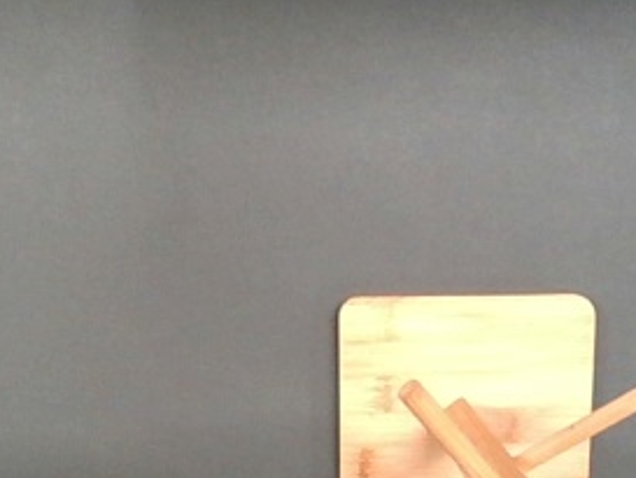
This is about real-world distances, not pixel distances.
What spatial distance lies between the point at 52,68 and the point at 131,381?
0.202 meters

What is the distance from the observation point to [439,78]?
57.3cm

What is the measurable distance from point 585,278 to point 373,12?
211mm

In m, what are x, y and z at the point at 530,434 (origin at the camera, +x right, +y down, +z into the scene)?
(0.135, 0.125, 0.570)

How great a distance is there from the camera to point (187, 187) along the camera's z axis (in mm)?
573

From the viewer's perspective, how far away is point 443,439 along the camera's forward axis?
33.4 centimetres

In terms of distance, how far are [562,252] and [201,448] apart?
0.263 meters

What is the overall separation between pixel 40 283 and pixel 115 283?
0.159 ft

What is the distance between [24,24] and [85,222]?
12.6cm

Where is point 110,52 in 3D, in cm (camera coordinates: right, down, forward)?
(-12.9, -11.4, 57.0)

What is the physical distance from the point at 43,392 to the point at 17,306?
58 mm

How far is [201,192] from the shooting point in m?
0.573

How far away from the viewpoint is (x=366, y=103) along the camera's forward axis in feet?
1.879

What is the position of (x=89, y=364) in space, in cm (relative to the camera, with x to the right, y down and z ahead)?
(-14.8, 8.2, 57.5)

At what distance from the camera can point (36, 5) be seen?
569 millimetres

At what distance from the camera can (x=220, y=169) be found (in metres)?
0.573

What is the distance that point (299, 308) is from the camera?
1.889ft

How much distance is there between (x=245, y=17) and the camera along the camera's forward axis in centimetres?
57.0
